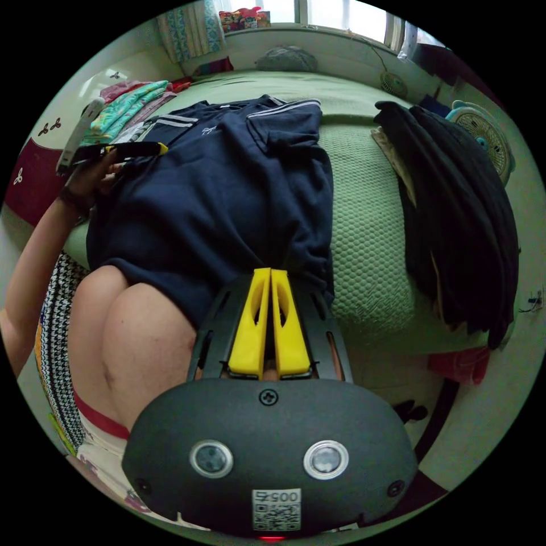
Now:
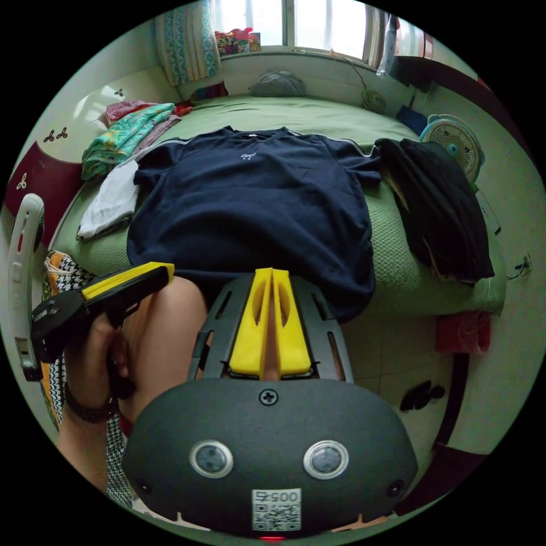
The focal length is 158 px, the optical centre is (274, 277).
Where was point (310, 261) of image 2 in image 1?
[226, 275]
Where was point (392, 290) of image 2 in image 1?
[363, 326]
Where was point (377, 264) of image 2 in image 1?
[344, 286]
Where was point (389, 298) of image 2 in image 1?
[358, 335]
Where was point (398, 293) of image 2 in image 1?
[374, 331]
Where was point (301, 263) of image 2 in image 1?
[216, 276]
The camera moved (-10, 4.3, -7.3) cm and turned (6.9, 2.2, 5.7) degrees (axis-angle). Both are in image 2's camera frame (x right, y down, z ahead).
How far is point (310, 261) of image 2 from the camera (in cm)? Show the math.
Match in image 1: (226, 275)
Lens distortion: small
Without the rotation = (226, 275) rotated by (-6.9, -2.2, -5.7) degrees = (220, 299)
Disparity in x = 220 - 310 = -90 px
Pixels from centre = 220 - 274 = -54 px
Depth = (focal length * move right - pixels from centre * move ahead) / disparity = (158 * (-10) - (-54) * (-7.3)) / (-90) = (-1580 - 394.2) / (-90) = -1974.2 / (-90) = 21.9 cm
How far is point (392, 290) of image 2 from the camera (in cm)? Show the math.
Match in image 1: (363, 326)
Lens distortion: too large to triangulate
Estimated depth ~ 22.8 cm
